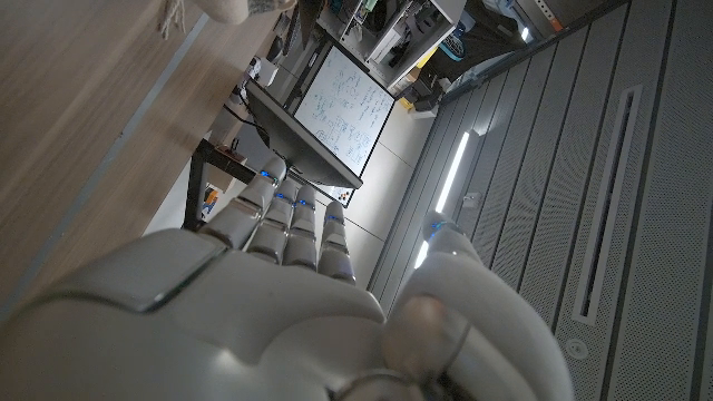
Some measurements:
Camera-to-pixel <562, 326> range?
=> about 1.1 m
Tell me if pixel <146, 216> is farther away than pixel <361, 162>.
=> no
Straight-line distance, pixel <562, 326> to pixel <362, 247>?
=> about 1.7 m
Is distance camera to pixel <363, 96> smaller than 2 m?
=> no
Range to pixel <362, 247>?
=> about 2.5 m
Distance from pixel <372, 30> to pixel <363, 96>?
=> about 0.6 m
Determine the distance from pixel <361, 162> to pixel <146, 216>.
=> about 2.0 m
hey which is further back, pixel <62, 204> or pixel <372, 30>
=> pixel <372, 30>
